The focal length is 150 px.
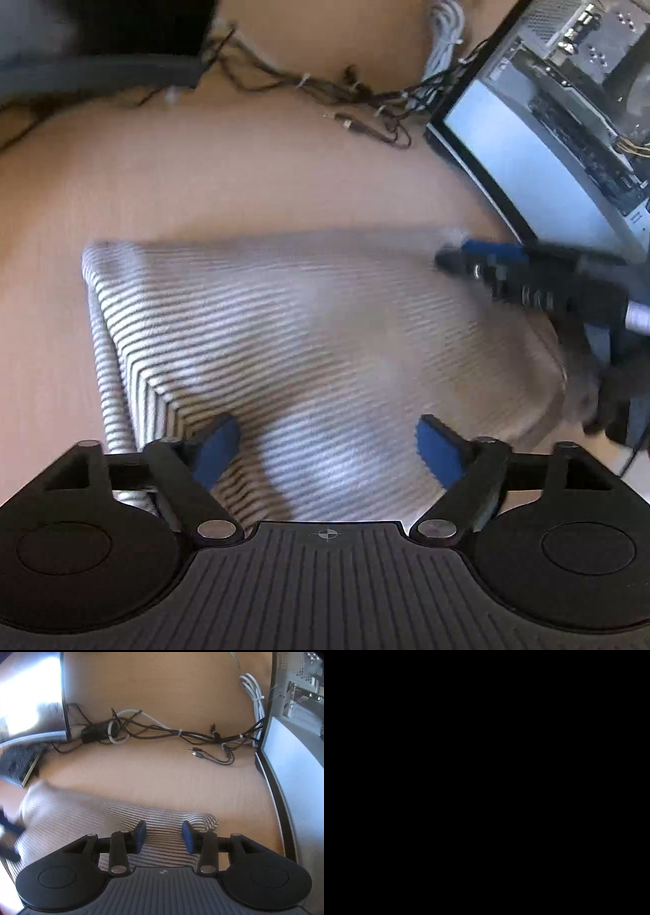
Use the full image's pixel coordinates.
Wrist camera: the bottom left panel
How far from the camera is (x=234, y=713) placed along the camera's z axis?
0.308 meters

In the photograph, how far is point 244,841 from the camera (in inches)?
3.00

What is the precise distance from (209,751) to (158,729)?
5.35 inches

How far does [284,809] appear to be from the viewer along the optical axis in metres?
0.165

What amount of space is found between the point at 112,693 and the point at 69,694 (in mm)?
166

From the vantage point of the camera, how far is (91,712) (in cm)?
38.3

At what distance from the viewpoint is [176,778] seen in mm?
260

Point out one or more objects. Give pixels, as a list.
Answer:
- monitor [30, 702]
- dark box [17, 765]

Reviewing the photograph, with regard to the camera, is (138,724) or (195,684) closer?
(195,684)

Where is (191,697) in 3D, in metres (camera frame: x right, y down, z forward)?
(0.065, -0.226, 0.309)

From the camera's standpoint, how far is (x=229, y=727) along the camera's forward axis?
0.336 metres

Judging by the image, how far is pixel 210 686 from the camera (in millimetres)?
278

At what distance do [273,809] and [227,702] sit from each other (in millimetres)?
260

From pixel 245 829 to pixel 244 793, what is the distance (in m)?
0.072

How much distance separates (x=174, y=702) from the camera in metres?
0.328

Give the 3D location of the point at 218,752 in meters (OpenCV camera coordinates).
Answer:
(0.122, -0.087, 0.319)

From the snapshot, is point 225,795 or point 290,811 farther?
point 225,795

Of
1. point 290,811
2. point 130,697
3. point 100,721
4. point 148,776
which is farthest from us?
point 100,721
